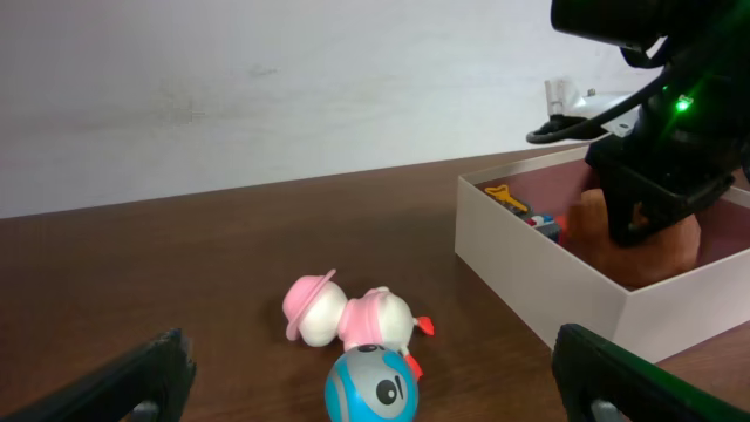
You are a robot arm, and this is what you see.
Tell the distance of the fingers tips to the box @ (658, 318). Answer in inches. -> 9.7 in
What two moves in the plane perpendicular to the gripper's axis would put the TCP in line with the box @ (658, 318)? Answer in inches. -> 7.4 in to the right / 4.0 in down
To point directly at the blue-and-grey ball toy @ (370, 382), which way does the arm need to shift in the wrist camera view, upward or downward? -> Down
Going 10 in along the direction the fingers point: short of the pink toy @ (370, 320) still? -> No
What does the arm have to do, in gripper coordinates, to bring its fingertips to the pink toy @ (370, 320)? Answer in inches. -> 0.2 in to the left / 4.9 in down / 5.8 in forward
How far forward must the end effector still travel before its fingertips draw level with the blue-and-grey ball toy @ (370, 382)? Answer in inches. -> 3.3 in
